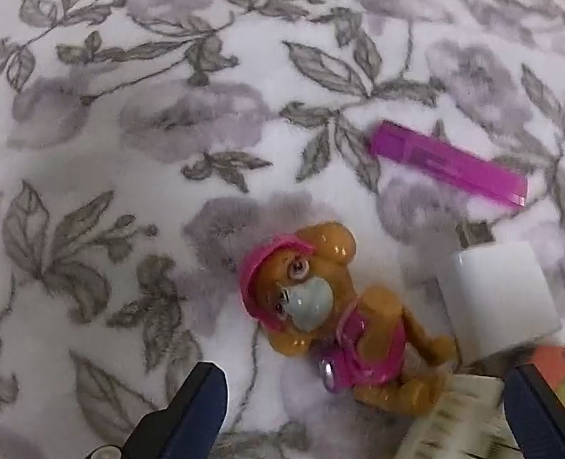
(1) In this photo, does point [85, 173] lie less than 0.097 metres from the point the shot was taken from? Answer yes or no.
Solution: No
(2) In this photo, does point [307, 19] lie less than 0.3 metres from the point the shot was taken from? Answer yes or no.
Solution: Yes
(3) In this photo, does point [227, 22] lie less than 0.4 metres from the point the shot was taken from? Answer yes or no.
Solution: Yes
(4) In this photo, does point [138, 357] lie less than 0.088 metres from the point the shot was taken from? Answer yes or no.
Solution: No
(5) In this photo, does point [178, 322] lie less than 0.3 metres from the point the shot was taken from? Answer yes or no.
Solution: Yes
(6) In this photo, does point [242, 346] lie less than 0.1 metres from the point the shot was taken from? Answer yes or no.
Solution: No
